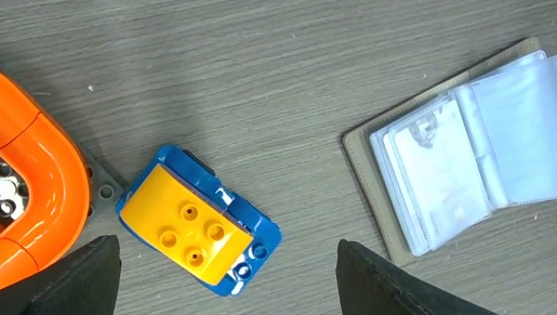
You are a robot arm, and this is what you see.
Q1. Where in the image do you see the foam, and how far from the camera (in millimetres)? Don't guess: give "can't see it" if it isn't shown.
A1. can't see it

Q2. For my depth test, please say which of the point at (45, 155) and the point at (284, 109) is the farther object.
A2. The point at (284, 109).

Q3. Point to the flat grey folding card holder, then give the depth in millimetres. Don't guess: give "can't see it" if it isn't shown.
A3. (479, 155), 343 millimeters

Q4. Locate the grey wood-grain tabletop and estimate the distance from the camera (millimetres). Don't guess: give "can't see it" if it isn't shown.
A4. (263, 14), 297 millimeters

